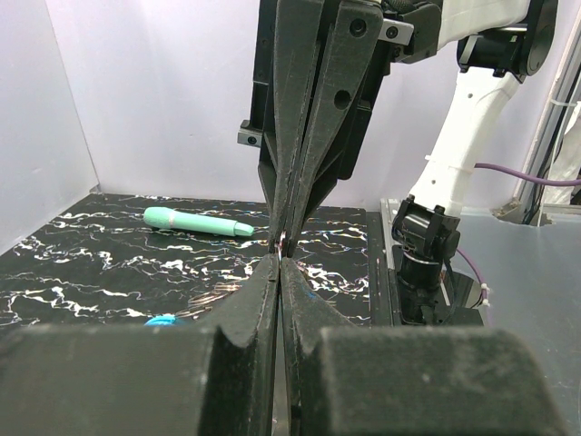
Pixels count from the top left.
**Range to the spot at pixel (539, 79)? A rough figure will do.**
Around 26 inches.

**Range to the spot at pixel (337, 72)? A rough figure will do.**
Around 7 inches.

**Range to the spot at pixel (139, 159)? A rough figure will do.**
Around 35 inches.

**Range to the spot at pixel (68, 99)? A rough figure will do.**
Around 33 inches.

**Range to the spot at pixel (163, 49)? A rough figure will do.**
Around 30 inches.

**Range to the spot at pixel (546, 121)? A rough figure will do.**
Around 27 inches.

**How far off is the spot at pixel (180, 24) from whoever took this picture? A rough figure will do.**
It's about 28 inches away.

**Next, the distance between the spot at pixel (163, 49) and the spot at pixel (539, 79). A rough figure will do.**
Somewhere around 29 inches.

